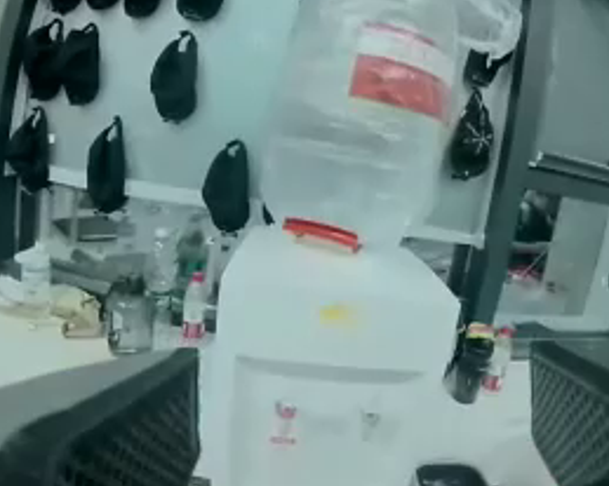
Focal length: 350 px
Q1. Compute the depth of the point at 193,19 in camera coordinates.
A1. The scene depth at the point at 193,19 is 0.952 m.

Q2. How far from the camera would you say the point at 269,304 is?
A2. Seen from the camera, the point at 269,304 lies at a depth of 0.423 m.

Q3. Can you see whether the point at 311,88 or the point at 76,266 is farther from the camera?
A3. Out of the point at 311,88 and the point at 76,266, the one further from the camera is the point at 76,266.

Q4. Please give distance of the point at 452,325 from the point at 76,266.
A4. The point at 76,266 lies at a distance from the point at 452,325 of about 1.338 m.

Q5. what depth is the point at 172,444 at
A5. The point at 172,444 appears at a camera distance of 0.084 m.

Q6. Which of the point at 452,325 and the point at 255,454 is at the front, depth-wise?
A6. Comparing the point at 452,325 with the point at 255,454, the nearer to the camera is the point at 452,325.

